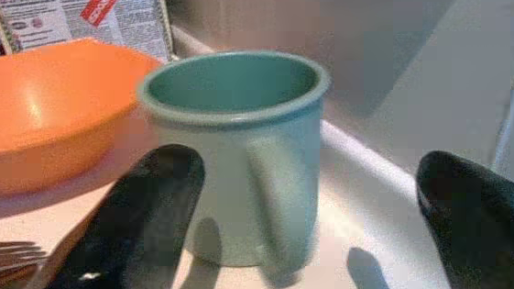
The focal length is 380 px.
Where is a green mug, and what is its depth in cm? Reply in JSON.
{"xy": [272, 172], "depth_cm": 14.3}
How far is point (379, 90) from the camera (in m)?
0.18
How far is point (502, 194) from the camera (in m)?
0.07
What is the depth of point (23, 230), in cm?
19.9
